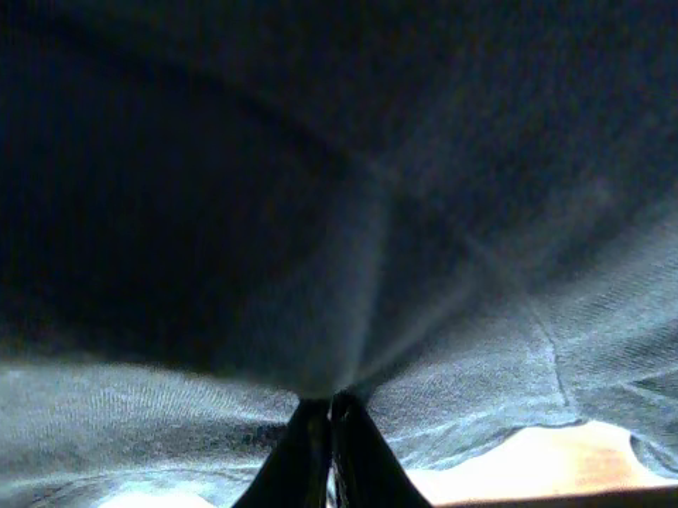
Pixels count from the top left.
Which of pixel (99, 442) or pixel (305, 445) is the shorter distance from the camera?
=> Should be pixel (305, 445).
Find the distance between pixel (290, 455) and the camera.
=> Roughly 2.6 in.
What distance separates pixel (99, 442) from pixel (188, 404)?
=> Roughly 1.1 in in a straight line.
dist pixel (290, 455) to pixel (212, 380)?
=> roughly 1.1 in
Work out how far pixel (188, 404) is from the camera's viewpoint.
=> 3.7 in.
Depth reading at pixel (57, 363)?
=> Approximately 3.2 in.
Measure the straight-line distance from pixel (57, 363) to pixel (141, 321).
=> They're about 0.8 in apart.
